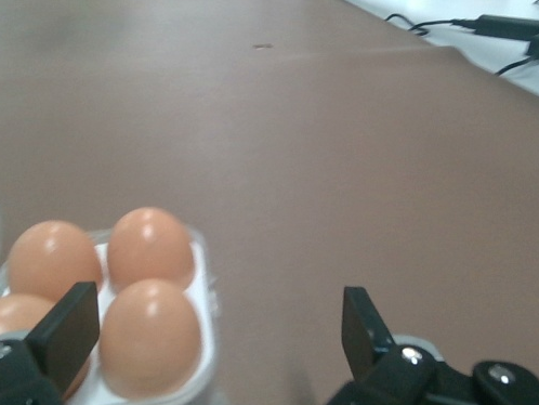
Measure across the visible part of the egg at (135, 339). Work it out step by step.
True size: about 3.6 cm
Opposite edges: (100, 339), (200, 339)
Apparent size = 200 - 100 = 100 px
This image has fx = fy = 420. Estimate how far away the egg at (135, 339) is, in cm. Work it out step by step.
Depth = focal length * true size / apparent size = 420 * 3.6 / 100 = 15.1 cm
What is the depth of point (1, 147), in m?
0.387
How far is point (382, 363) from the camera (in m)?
0.105
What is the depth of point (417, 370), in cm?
10.2
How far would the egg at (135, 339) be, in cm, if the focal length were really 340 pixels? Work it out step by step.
Depth = focal length * true size / apparent size = 340 * 3.6 / 100 = 12.2 cm
